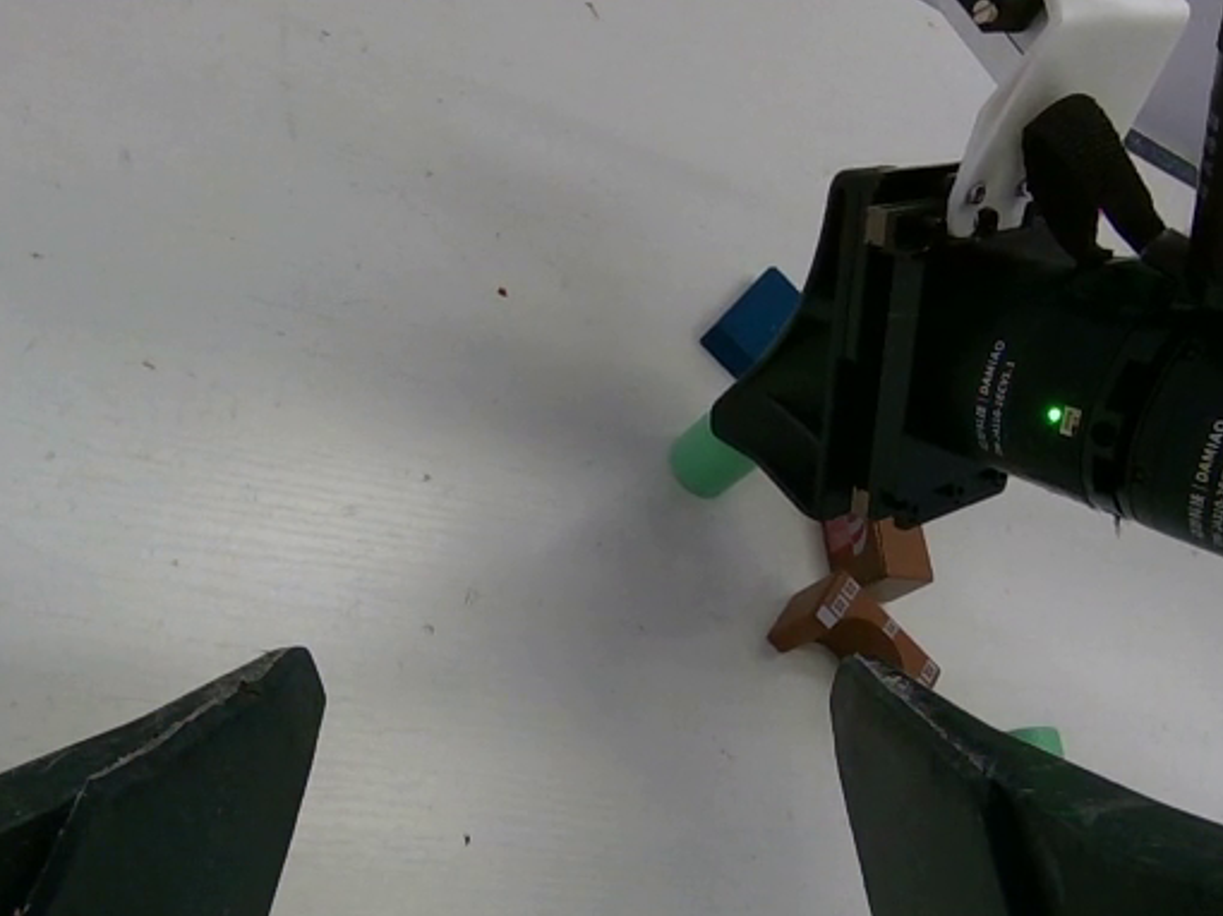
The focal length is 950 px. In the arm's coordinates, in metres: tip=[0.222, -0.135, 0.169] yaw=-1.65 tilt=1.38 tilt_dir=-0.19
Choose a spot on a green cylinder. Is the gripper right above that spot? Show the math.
Green cylinder: at (706, 463)
Where the gripper would land: (320, 836)
Offset right in the image ≈ 0.122 m
Offset up in the image ≈ 0.148 m
Image right, in the arm's axes = (cos(yaw), sin(yaw)) = (cos(-1.65), sin(-1.65)) = (-0.079, -0.997)
Image up, in the arm's axes = (-sin(yaw), cos(yaw)) = (0.997, -0.079)
Move = offset right × image right + offset up × image up = 0.122 × (-0.079, -0.997) + 0.148 × (0.997, -0.079) = (0.138, -0.133) m
Goal = tip + move = (0.222, -0.135) + (0.138, -0.133) = (0.360, -0.268) m
Distance to move = √(0.138² + (-0.133)²) = 0.192 m
Lined up (within 0.02 m)? 0.192 ≥ 0.02, so no
